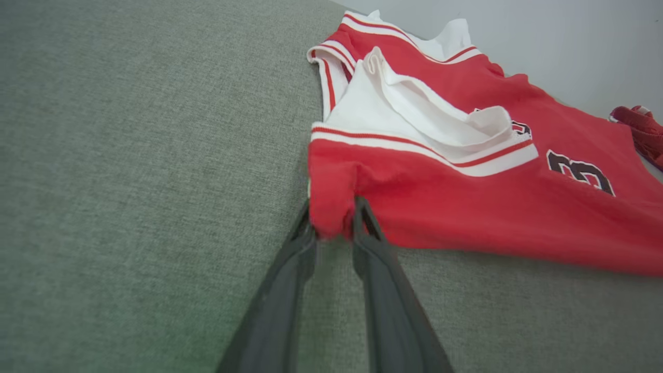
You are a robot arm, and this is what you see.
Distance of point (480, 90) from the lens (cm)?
22.1cm

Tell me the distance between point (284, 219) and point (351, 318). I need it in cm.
5.4cm

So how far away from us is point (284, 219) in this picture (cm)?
11.9cm

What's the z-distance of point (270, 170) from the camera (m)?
0.128m

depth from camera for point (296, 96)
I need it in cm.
15.8cm

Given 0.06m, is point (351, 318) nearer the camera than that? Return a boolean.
false

